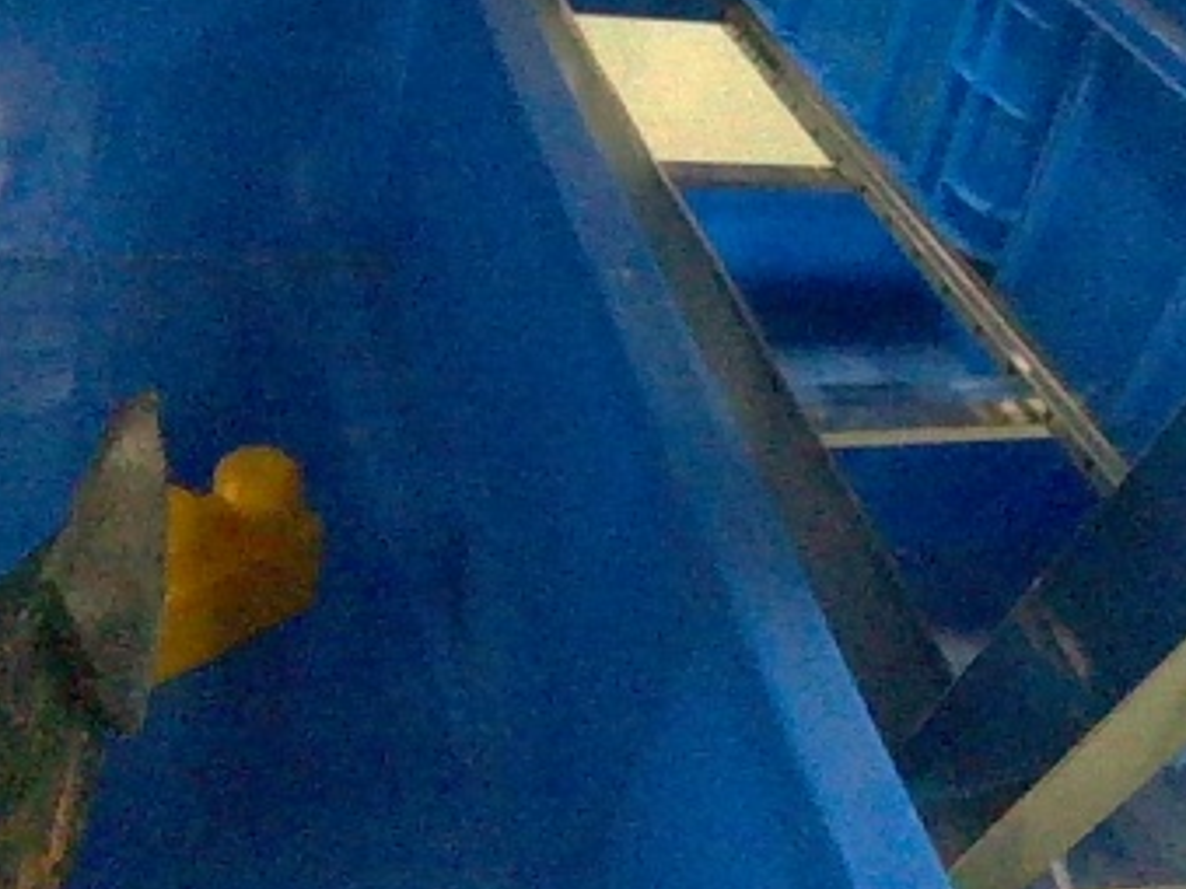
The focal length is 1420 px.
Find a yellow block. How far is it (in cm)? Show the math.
Position in the image: (232, 558)
Endpoints: (236, 645), (252, 446)
Size in the image = √((252 − 236)² + (645 − 446)²) = 200 px
Actual size ≈ 6.3 cm
Depth = focal length × actual size ÷ size in the image = 1420 × 6.3 ÷ 200 = 44.7 cm
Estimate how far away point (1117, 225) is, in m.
0.62
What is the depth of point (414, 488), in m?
0.51
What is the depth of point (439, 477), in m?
0.49
